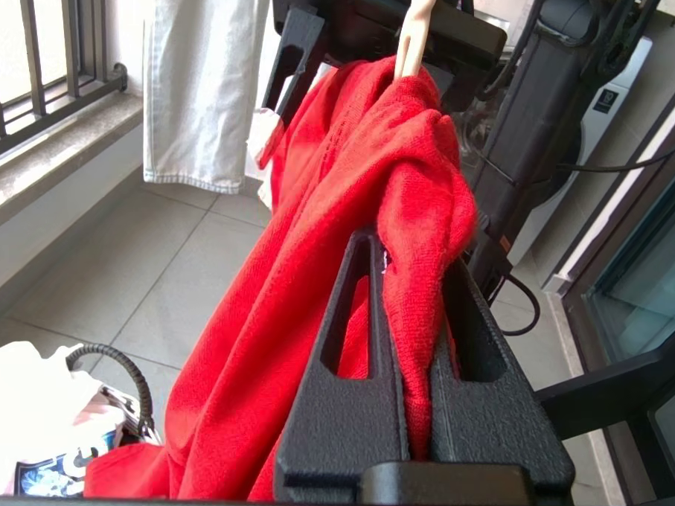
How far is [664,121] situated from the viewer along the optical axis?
134.5cm

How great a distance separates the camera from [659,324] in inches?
57.40

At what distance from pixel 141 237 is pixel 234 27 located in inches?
30.93

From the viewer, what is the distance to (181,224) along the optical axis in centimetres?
155.8

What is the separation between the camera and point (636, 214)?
1.459 metres

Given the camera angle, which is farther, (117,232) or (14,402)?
(117,232)

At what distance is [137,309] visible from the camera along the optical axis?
1.235 meters

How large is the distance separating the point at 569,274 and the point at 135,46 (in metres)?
1.561

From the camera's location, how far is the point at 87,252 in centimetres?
133.2

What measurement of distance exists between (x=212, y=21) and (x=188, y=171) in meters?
0.310

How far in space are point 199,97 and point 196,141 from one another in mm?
92

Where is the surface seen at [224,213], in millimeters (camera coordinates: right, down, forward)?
(-387, -136, 1669)

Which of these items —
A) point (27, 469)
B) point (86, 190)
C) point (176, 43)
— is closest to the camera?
point (27, 469)

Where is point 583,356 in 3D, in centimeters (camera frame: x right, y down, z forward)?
(80.9, 33.9, 156.2)

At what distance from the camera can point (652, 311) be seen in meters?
1.490

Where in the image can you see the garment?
(325, 167)

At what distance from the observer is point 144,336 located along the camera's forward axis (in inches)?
46.25

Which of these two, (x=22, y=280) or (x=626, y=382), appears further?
(x=22, y=280)
